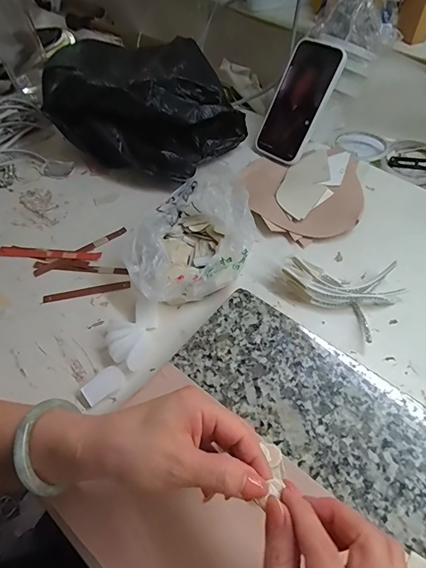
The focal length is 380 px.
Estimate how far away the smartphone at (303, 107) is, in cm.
56.9
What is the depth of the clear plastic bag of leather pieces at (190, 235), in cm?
47.6
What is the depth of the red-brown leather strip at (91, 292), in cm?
47.7
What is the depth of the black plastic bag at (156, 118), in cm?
60.8
